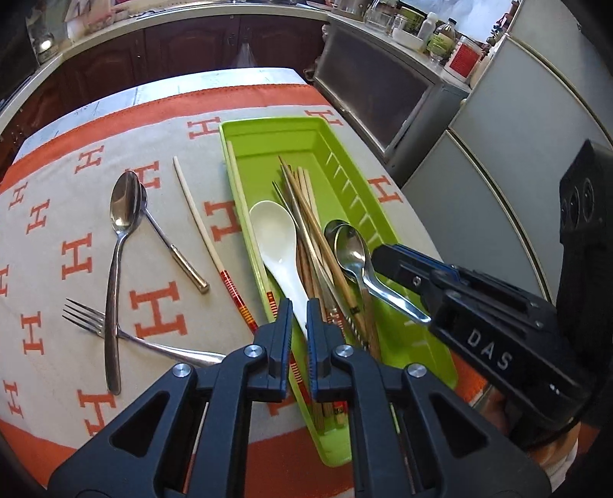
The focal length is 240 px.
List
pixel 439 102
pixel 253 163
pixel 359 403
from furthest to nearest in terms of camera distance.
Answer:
pixel 439 102 > pixel 253 163 > pixel 359 403

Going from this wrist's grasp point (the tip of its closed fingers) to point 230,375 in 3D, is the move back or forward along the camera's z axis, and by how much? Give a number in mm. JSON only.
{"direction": "back", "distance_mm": 66}

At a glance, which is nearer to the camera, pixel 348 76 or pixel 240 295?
pixel 240 295

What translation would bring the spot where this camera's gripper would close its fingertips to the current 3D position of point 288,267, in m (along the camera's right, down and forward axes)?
(-0.009, -0.013, 0.056)

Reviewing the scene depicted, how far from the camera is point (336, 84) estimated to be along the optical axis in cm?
78.3

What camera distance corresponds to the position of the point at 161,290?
16.6 centimetres

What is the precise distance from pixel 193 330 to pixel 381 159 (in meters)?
0.74

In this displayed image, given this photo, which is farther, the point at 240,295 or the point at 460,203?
the point at 460,203

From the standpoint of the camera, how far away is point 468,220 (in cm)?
47.8

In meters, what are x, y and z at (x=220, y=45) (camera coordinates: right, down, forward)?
(-0.307, -0.751, 0.636)

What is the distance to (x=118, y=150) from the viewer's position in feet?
0.73

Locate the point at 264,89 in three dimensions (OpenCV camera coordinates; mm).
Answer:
(-62, -258, 338)

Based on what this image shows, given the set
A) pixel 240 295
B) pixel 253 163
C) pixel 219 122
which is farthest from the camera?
pixel 219 122

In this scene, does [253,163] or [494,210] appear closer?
[253,163]

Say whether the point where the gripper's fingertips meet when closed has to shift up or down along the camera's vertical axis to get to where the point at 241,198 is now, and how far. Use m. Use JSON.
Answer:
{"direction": "up", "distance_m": 0.066}

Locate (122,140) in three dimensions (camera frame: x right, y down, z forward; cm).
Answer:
(-24.2, -13.6, 23.1)

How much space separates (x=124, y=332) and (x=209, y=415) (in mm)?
153

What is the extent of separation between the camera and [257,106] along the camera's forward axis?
0.31m

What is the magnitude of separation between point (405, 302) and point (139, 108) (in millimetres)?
435

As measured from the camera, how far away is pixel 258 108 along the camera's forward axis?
1.003 ft

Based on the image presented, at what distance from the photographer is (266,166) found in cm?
24.7

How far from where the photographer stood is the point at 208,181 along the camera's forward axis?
225 millimetres

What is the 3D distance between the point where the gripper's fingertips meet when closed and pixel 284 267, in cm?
5.8

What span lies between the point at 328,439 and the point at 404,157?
0.72 meters

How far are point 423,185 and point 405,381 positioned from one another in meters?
0.66

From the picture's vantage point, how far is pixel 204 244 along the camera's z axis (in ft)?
0.63

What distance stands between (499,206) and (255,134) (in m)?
0.52
